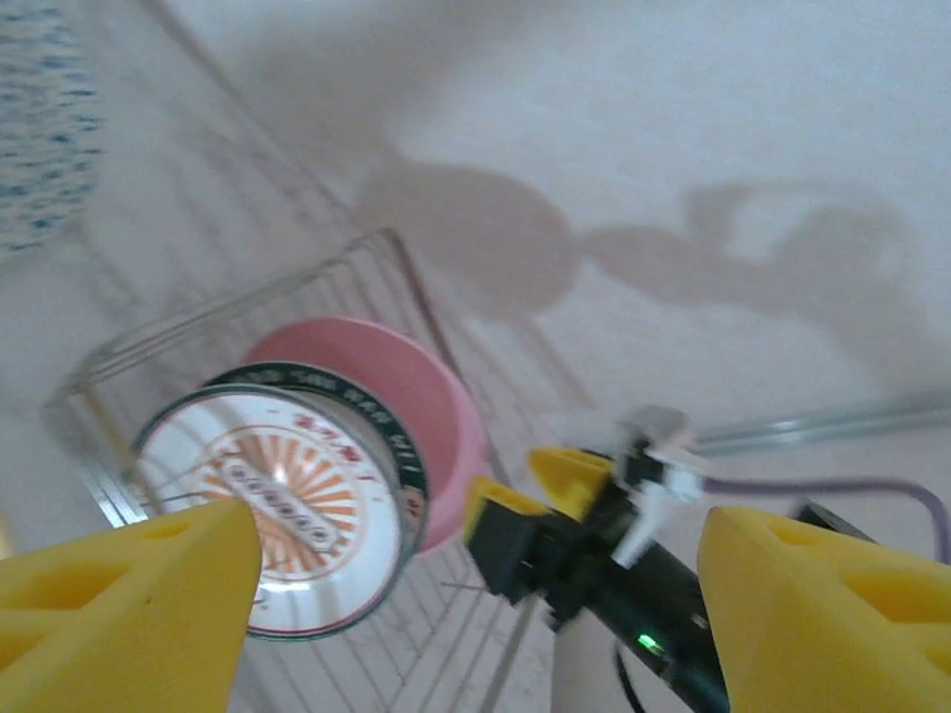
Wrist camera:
How far away along the pointing direction is the pink plate at x=364, y=352 from the gripper fingertips? Roughly is fine. Answer in a sentence.
Along the tool axis, the pink plate at x=364, y=352 sits beyond the tool tip by 0.27 metres.
how much left or right till im lined up with the large blue-speckled plate at x=51, y=122
Roughly is fine. Answer in a sentence.
Lining my fingers up with the large blue-speckled plate at x=51, y=122 takes a sideways move of 0.29 metres left.
Does the end effector need a leftward or rightward shift to align with the pink plate at x=364, y=352? Answer in a sentence.
The pink plate at x=364, y=352 lies to the gripper's left.
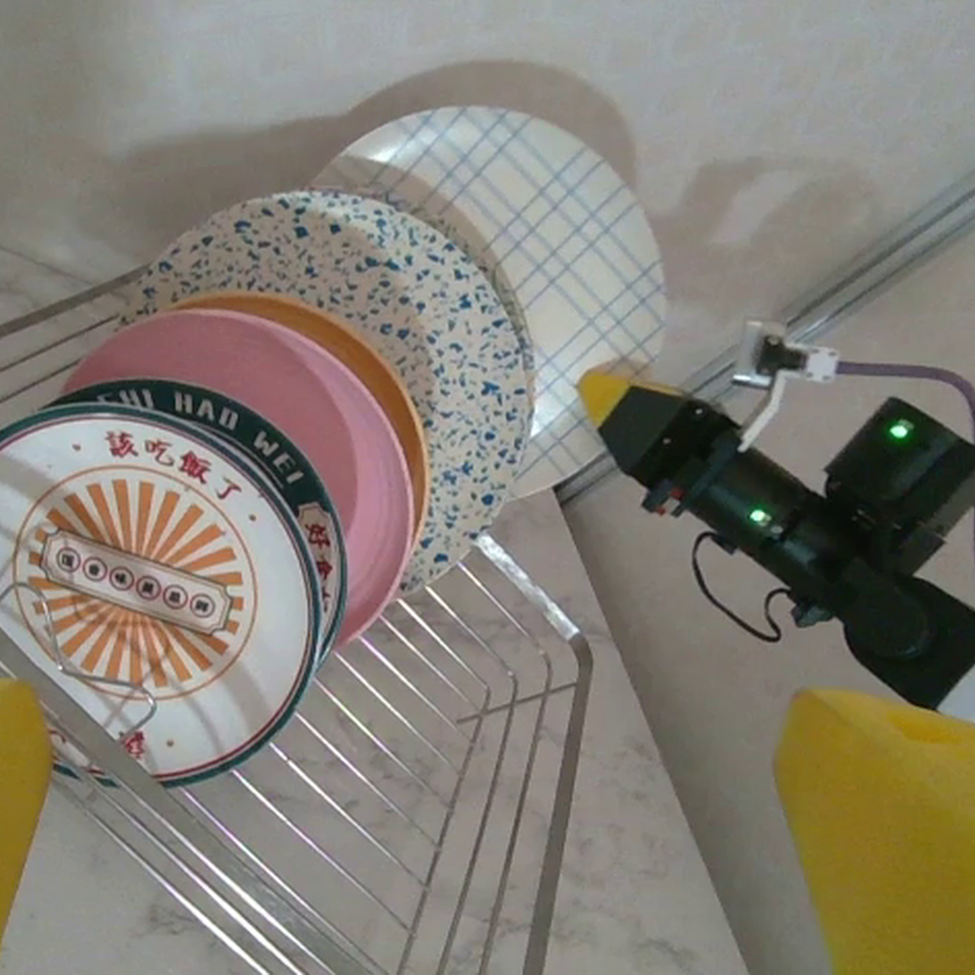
How far away along the pointing direction is the orange plate at x=339, y=339 from the gripper fingertips? Roughly is fine. Answer in a sentence.
Along the tool axis, the orange plate at x=339, y=339 sits beyond the tool tip by 0.33 metres.
how much left or right till im lined up with the orange plate at x=339, y=339
Roughly is fine. Answer in a sentence.
Lining my fingers up with the orange plate at x=339, y=339 takes a sideways move of 0.04 metres left.
Does the end effector need a leftward or rightward shift to align with the blue-speckled plate at x=346, y=253? Answer in a sentence.
The blue-speckled plate at x=346, y=253 lies to the gripper's left.
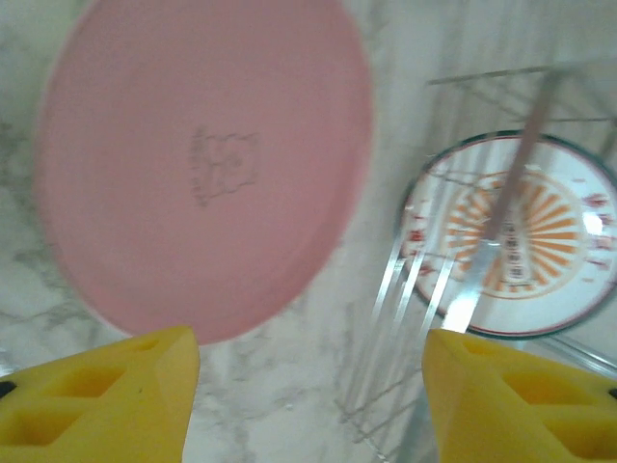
How far away along the pointing direction is the pink plate at x=204, y=125 from the gripper fingertips? Roughly is fine. Answer in a sentence.
Along the tool axis, the pink plate at x=204, y=125 sits beyond the tool tip by 0.13 metres.
how much left or right till im lined up with the pink plate at x=204, y=125
Roughly is fine. Answer in a sentence.
Lining my fingers up with the pink plate at x=204, y=125 takes a sideways move of 0.06 metres left.
